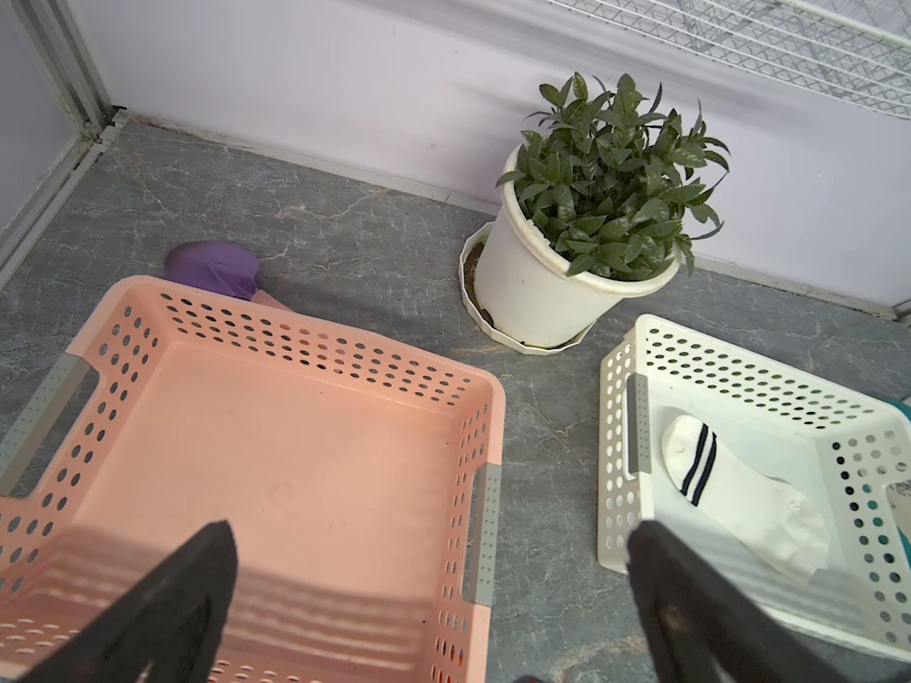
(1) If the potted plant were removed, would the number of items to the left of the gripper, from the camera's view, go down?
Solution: no
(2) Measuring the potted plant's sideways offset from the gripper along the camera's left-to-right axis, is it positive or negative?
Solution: positive
